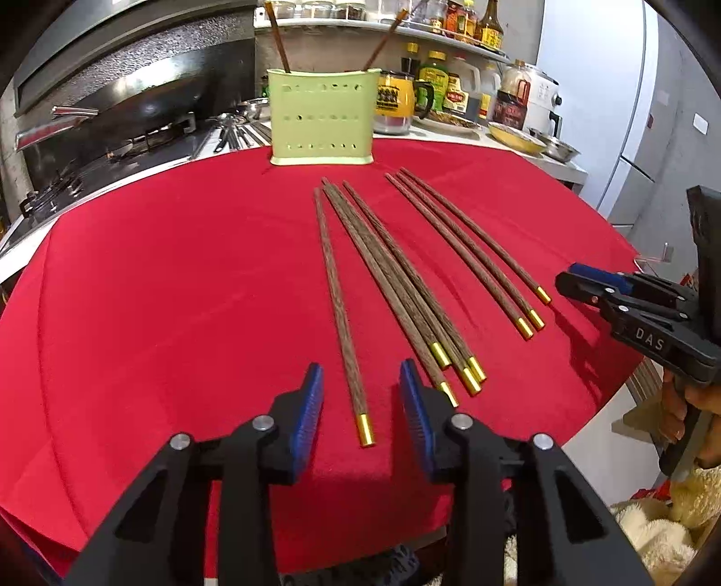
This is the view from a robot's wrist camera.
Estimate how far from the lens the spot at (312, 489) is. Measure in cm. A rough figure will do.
It's 10 centimeters away.

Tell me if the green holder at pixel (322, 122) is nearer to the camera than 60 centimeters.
yes

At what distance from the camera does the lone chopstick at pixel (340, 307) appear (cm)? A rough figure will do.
Close to 17 centimeters.

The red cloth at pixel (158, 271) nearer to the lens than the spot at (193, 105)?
yes

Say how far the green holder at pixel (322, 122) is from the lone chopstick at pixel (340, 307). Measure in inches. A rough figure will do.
It's about 10 inches.

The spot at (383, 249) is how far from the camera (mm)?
That's 210 millimeters.

